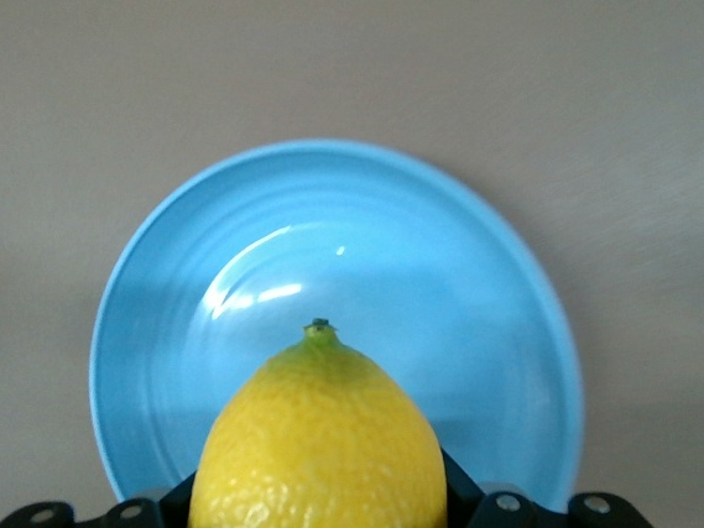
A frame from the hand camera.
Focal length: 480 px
- Give a pixel on the lemon, and its distance along the optical axis in cm.
- 321,461, 9.3 centimeters
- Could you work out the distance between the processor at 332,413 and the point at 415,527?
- no processor in view
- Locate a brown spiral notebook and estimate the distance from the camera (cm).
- not in the image
